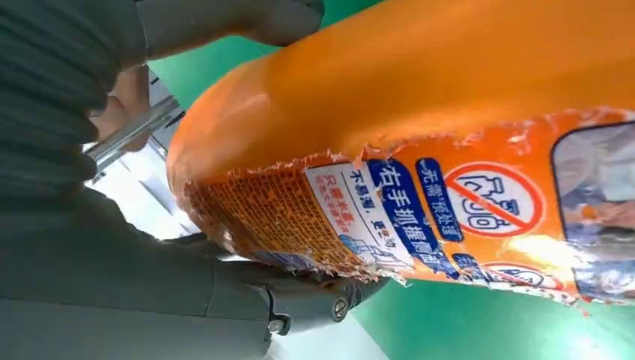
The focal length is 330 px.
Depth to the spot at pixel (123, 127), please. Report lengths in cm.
Close to 86.3 centimeters.
